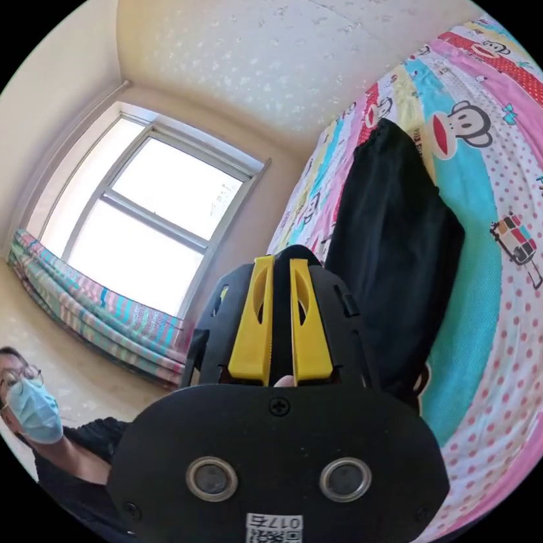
1. Distance of the pants located at (390,253) from the lens?
24.8 cm.
2. Could you check if the spot at pixel (293,208) is closer to the camera than 49 cm?
No.
3. The spot at pixel (377,213) is how far from the camera?
30.6 cm.
4. Is the separation between the spot at pixel (252,104) and the camera under 220 cm?
Yes.
